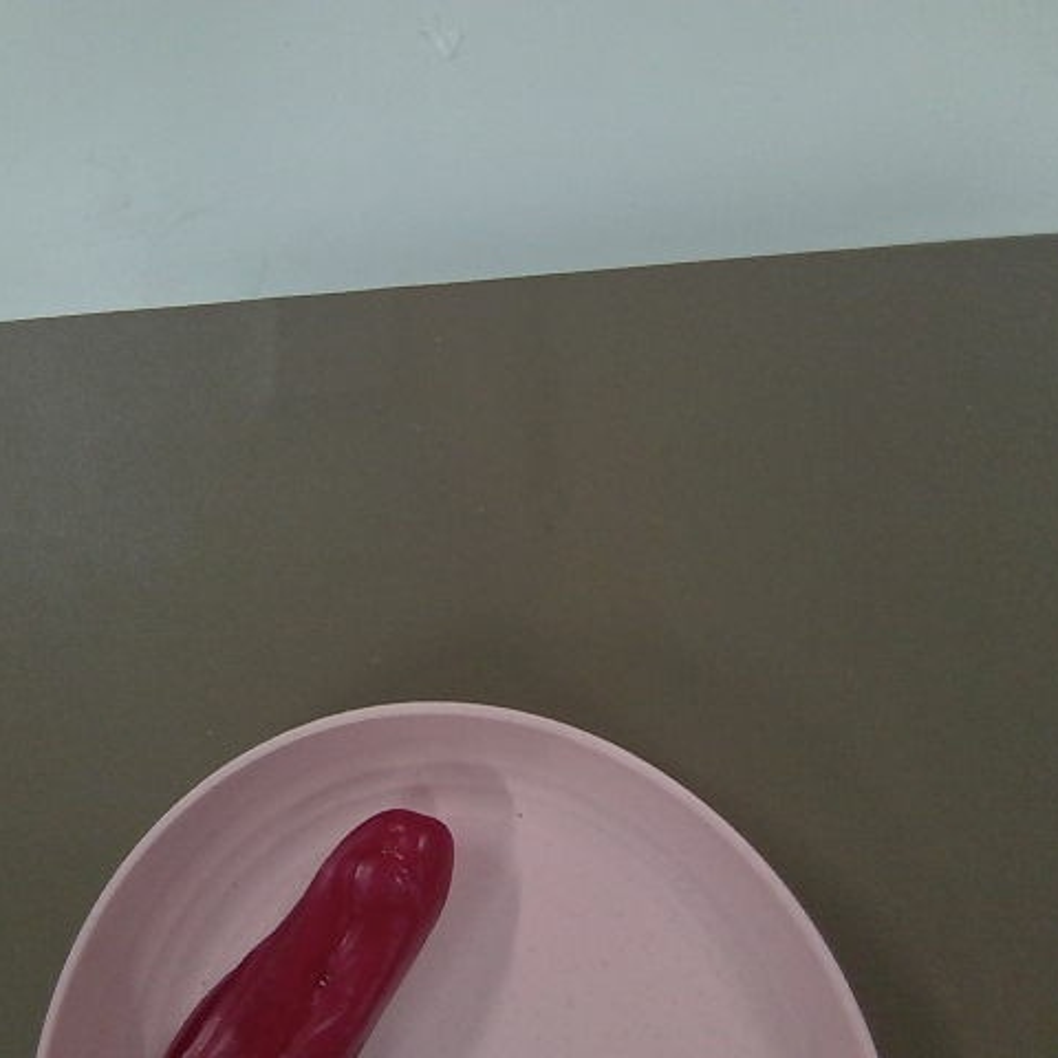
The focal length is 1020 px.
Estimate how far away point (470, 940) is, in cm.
25.7
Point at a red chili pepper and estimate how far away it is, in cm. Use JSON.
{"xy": [331, 951], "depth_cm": 23.8}
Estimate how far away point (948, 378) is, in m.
0.268
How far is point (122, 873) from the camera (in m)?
0.257
